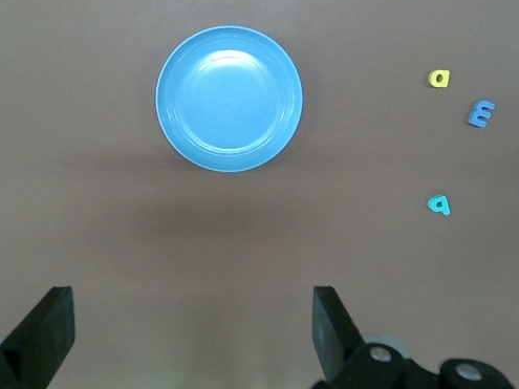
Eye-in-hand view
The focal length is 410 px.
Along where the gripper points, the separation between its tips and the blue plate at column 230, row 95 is 41 centimeters.
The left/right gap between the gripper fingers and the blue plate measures 2 centimeters to the right.
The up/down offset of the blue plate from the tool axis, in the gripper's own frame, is 9 centimeters up.
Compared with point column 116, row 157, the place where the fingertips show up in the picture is lower.
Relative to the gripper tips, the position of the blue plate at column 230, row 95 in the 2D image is higher.
